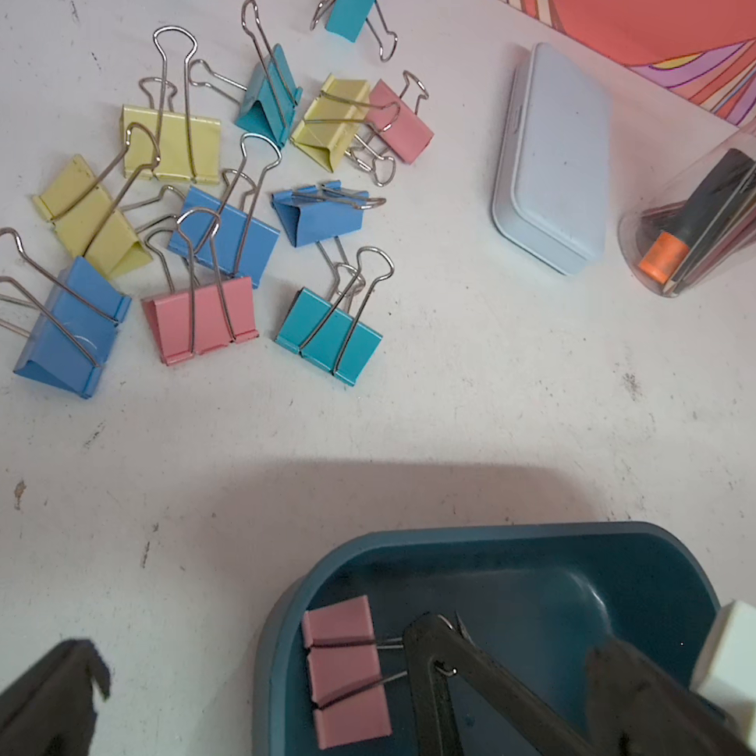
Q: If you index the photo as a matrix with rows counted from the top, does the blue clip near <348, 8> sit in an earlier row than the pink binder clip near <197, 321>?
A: Yes.
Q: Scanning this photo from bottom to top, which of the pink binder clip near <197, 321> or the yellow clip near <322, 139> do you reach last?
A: The yellow clip.
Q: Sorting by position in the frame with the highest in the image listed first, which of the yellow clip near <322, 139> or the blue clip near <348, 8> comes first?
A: The blue clip.
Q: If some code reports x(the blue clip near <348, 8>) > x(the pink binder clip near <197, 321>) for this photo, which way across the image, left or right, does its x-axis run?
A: Right.
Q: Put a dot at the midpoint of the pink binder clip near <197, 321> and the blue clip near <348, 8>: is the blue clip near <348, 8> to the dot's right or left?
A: Right.
